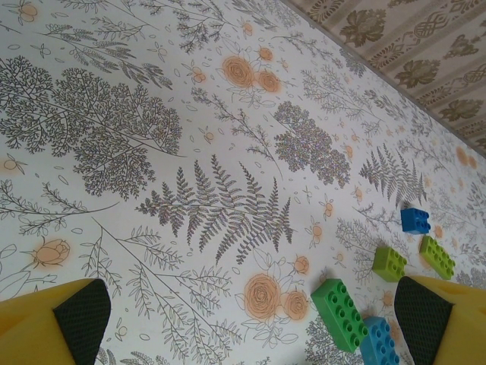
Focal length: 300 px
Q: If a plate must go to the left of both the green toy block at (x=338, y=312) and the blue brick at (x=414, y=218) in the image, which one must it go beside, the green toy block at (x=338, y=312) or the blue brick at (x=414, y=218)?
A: The green toy block
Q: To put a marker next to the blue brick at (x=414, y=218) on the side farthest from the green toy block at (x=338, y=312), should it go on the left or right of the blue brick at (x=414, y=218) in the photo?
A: Right
